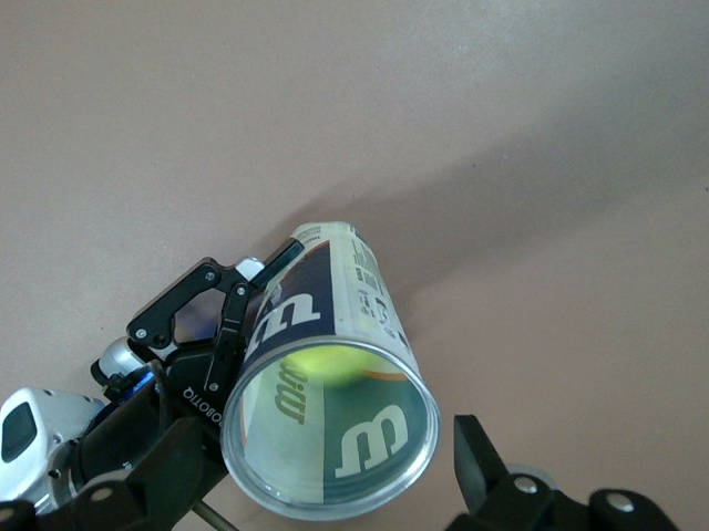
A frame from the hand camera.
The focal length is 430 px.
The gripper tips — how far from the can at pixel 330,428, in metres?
The gap from the gripper tips to the can at pixel 330,428 is around 0.030 metres.
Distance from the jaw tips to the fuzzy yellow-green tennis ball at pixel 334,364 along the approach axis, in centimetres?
Ignoring sideways offset, the fuzzy yellow-green tennis ball at pixel 334,364 is ahead of the fingertips along the gripper's axis by 5.2 centimetres.
